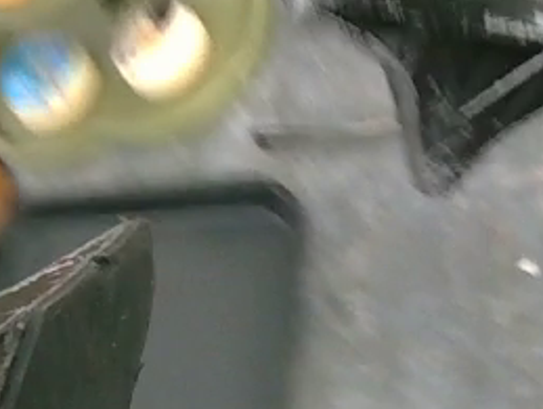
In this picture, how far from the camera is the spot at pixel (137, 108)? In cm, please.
59.9 cm

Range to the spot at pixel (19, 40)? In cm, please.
66.7 cm

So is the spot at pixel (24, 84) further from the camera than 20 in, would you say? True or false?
true

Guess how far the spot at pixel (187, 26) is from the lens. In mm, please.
581 mm

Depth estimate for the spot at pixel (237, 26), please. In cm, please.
58.9 cm

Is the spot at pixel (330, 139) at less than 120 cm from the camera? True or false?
true

